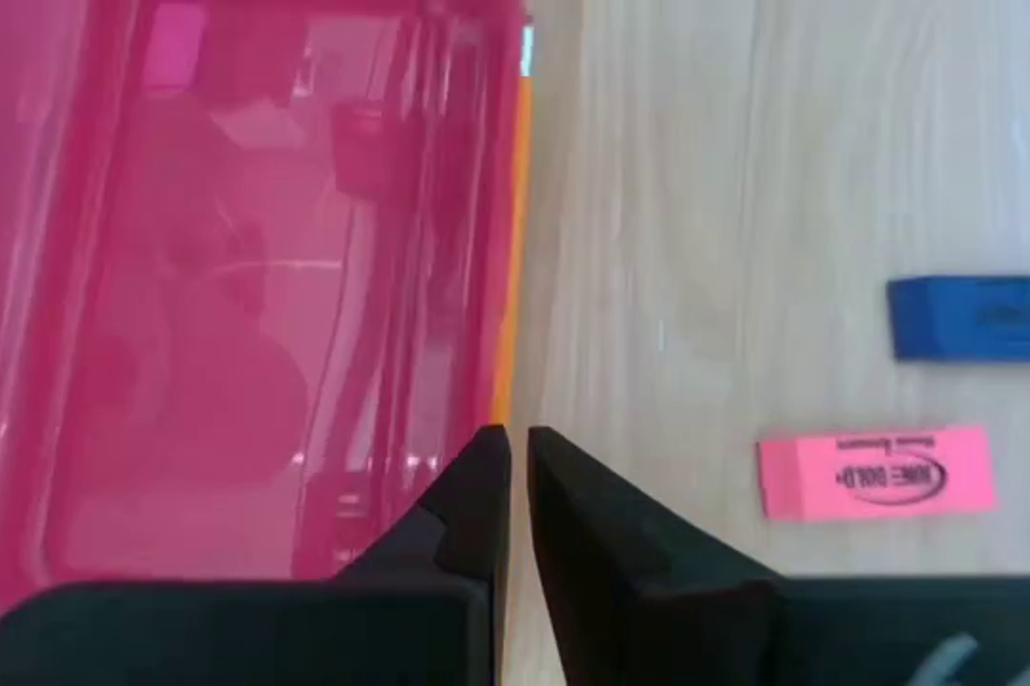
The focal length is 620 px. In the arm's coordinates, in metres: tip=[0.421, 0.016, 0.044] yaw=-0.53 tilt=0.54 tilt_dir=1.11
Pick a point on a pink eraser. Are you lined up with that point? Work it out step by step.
Pink eraser: at (880, 473)
Going straight down, the gripper lands at: (511, 458)
Offset right in the image ≈ 0.089 m
Offset up in the image ≈ -0.003 m
Image right, in the arm's axes = (cos(yaw), sin(yaw)) = (cos(-0.53), sin(-0.53)) = (0.863, -0.506)
Image up, in the arm's axes = (-sin(yaw), cos(yaw)) = (0.506, 0.863)
Move = offset right × image right + offset up × image up = 0.089 × (0.863, -0.506) + (-0.003) × (0.506, 0.863) = (0.075, -0.048) m
Target = tip + move = (0.421, 0.016) + (0.075, -0.048) = (0.496, -0.032) m
Distance to move = √(0.075² + (-0.048)²) = 0.089 m
Lined up (within 0.02 m)? 0.089 ≥ 0.02, so no
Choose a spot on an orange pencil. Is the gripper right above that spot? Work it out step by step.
Orange pencil: at (515, 252)
Going straight down, the gripper lands at: (511, 458)
Offset right in the image ≈ 0.002 m
Offset up in the image ≈ 0.052 m
Image right, in the arm's axes = (cos(yaw), sin(yaw)) = (cos(-0.53), sin(-0.53)) = (0.863, -0.506)
Image up, in the arm's axes = (-sin(yaw), cos(yaw)) = (0.506, 0.863)
Move = offset right × image right + offset up × image up = 0.002 × (0.863, -0.506) + 0.052 × (0.506, 0.863) = (0.028, 0.044) m
Target = tip + move = (0.421, 0.016) + (0.028, 0.044) = (0.449, 0.060) m
Distance to move = √(0.028² + 0.044²) = 0.052 m
Lined up (within 0.02 m)? 0.052 ≥ 0.02, so no
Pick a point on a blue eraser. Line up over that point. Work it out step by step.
Blue eraser: at (981, 313)
Going straight down, the gripper lands at: (511, 458)
Offset right in the image ≈ 0.114 m
Offset up in the image ≈ 0.034 m
Image right, in the arm's axes = (cos(yaw), sin(yaw)) = (cos(-0.53), sin(-0.53)) = (0.863, -0.506)
Image up, in the arm's axes = (-sin(yaw), cos(yaw)) = (0.506, 0.863)
Move = offset right × image right + offset up × image up = 0.114 × (0.863, -0.506) + 0.034 × (0.506, 0.863) = (0.116, -0.028) m
Target = tip + move = (0.421, 0.016) + (0.116, -0.028) = (0.537, -0.012) m
Distance to move = √(0.116² + (-0.028)²) = 0.119 m
Lined up to begin with (within 0.02 m)? 0.119 ≥ 0.02, so no
